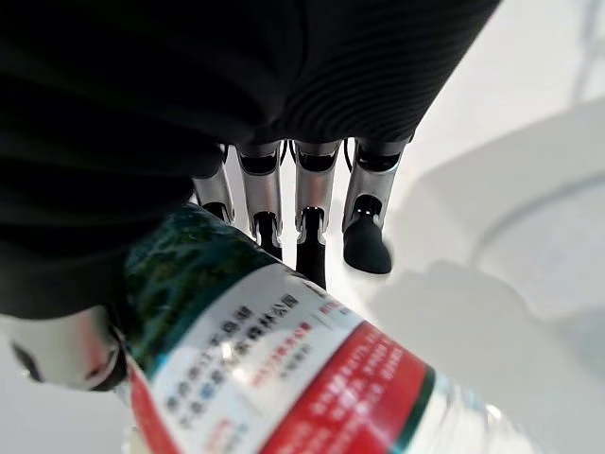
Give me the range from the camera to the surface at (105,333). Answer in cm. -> Somewhere near 6.7 centimetres.
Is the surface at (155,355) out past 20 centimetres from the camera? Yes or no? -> no
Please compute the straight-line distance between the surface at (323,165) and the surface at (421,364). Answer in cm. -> Close to 7.7 centimetres.
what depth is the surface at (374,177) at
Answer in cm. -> About 11.0 centimetres.
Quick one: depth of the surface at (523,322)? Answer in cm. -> Close to 13.4 centimetres.
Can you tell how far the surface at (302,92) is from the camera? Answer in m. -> Roughly 0.057 metres from the viewpoint.
